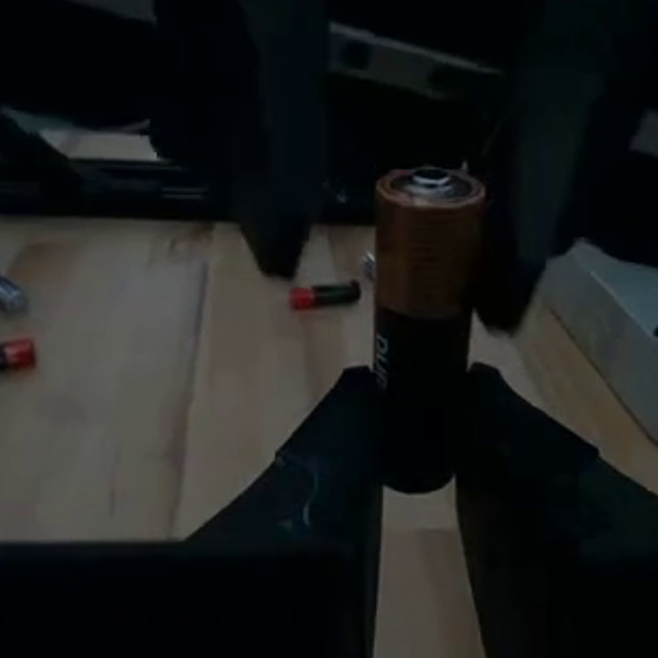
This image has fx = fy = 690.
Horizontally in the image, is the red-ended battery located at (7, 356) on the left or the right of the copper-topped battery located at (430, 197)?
left

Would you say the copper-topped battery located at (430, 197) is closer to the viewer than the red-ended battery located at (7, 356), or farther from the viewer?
closer

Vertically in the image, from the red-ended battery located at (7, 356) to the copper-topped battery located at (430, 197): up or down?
up

